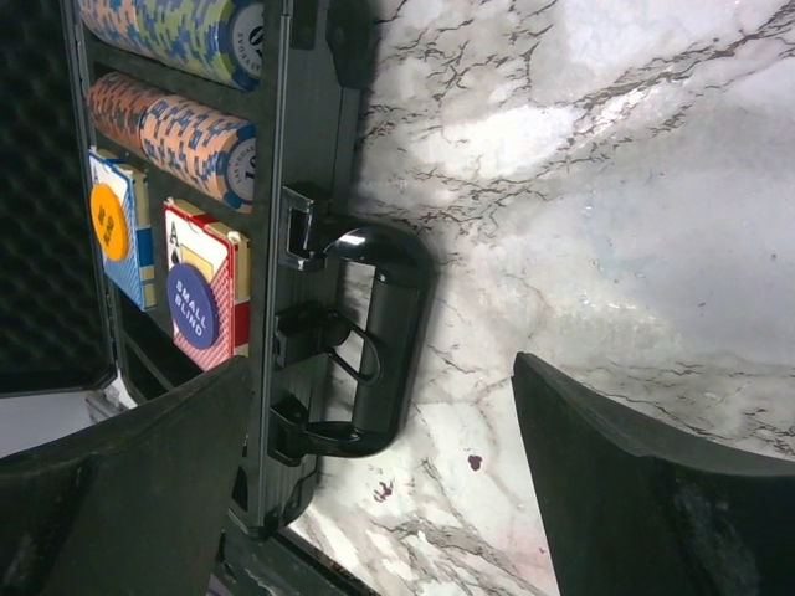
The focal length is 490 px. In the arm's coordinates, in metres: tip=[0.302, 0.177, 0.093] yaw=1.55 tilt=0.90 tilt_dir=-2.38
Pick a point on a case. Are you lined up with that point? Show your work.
Case: pixel (72, 328)
Where the gripper would land if lowered straight down: (513, 307)
Error right in the image ≈ -0.375 m
Error up in the image ≈ -0.071 m
Image right, in the arm's axes = (cos(yaw), sin(yaw)) = (cos(1.55), sin(1.55)) = (0.021, 1.000)
Image up, in the arm's axes = (-sin(yaw), cos(yaw)) = (-1.000, 0.021)
Move = error right × image right + error up × image up = -0.375 × (0.021, 1.000) + (-0.071) × (-1.000, 0.021) = (0.063, -0.376) m
New position = tip + move = (0.302, 0.177) + (0.063, -0.376) = (0.365, -0.199) m
Distance to move = √(0.063² + (-0.376)²) = 0.381 m
Lined up (within 0.02 m)? 0.381 ≥ 0.02, so no
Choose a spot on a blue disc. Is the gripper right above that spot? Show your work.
Blue disc: pixel (191, 301)
Where the gripper would land if lowered straight down: (513, 307)
Error right in the image ≈ -0.151 m
Error up in the image ≈ -0.008 m
Image right, in the arm's axes = (cos(yaw), sin(yaw)) = (cos(1.55), sin(1.55)) = (0.021, 1.000)
Image up, in the arm's axes = (-sin(yaw), cos(yaw)) = (-1.000, 0.021)
Move = error right × image right + error up × image up = -0.151 × (0.021, 1.000) + (-0.008) × (-1.000, 0.021) = (0.005, -0.151) m
New position = tip + move = (0.302, 0.177) + (0.005, -0.151) = (0.307, 0.026) m
Distance to move = √(0.005² + (-0.151)²) = 0.151 m
Lined up (within 0.02 m)? 0.151 ≥ 0.02, so no
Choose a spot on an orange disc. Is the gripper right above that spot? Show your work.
Orange disc: pixel (106, 205)
Where the gripper would land if lowered straight down: (513, 307)
Error right in the image ≈ -0.249 m
Error up in the image ≈ 0.038 m
Image right, in the arm's axes = (cos(yaw), sin(yaw)) = (cos(1.55), sin(1.55)) = (0.021, 1.000)
Image up, in the arm's axes = (-sin(yaw), cos(yaw)) = (-1.000, 0.021)
Move = error right × image right + error up × image up = -0.249 × (0.021, 1.000) + 0.038 × (-1.000, 0.021) = (-0.043, -0.248) m
New position = tip + move = (0.302, 0.177) + (-0.043, -0.248) = (0.259, -0.071) m
Distance to move = √((-0.043)² + (-0.248)²) = 0.252 m
Lined up (within 0.02 m)? 0.252 ≥ 0.02, so no
